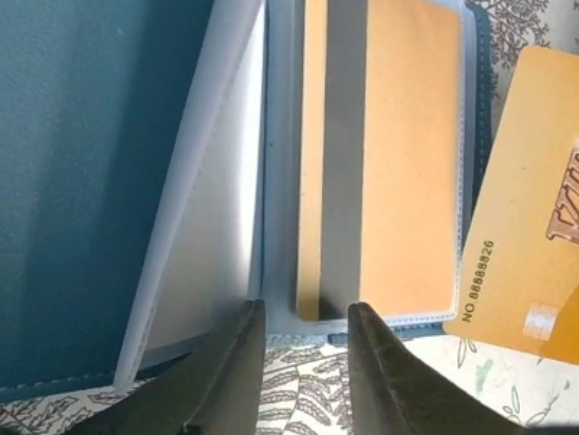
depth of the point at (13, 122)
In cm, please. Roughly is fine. 12 centimeters
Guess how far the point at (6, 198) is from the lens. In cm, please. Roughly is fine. 12 centimeters
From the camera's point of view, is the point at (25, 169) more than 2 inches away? Yes
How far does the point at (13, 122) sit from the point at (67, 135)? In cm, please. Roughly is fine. 1 centimeter
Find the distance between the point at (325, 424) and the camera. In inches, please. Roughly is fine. 7 inches
